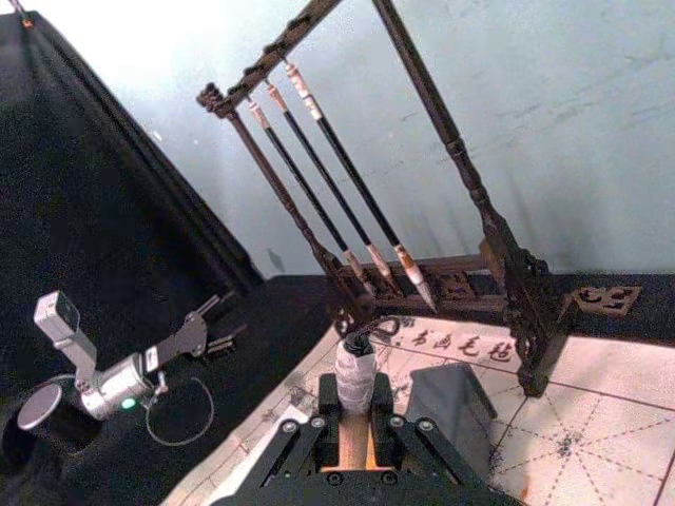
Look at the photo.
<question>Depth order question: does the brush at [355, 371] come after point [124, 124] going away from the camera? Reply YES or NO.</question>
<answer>NO</answer>
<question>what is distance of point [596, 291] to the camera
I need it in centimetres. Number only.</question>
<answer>38.5</answer>
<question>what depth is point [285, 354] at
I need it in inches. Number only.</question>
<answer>26.1</answer>
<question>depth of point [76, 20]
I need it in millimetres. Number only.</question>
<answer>891</answer>
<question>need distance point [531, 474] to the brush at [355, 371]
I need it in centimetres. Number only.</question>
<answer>22.4</answer>
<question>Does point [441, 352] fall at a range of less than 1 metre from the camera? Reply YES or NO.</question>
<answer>YES</answer>
